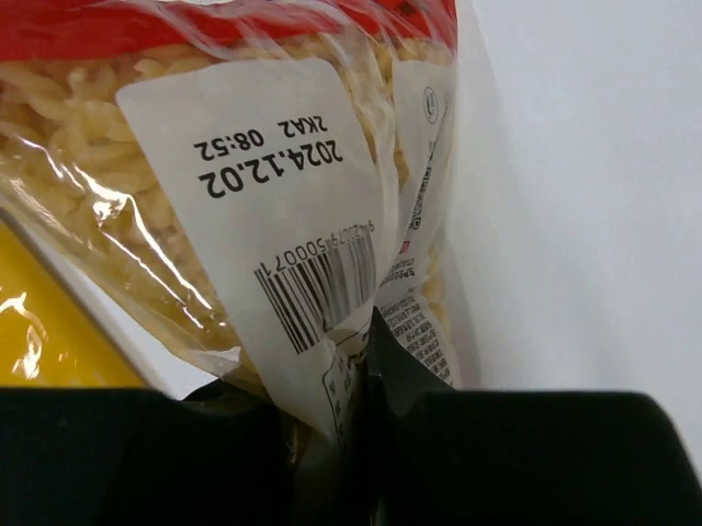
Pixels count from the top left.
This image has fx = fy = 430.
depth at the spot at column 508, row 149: 19.4 cm
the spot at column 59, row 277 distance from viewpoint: 21.5 cm
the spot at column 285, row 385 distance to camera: 8.0 cm
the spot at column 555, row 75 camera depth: 18.7 cm
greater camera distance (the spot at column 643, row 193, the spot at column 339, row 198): the spot at column 643, row 193
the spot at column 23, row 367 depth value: 20.8 cm
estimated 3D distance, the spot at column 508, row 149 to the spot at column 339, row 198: 12.5 cm
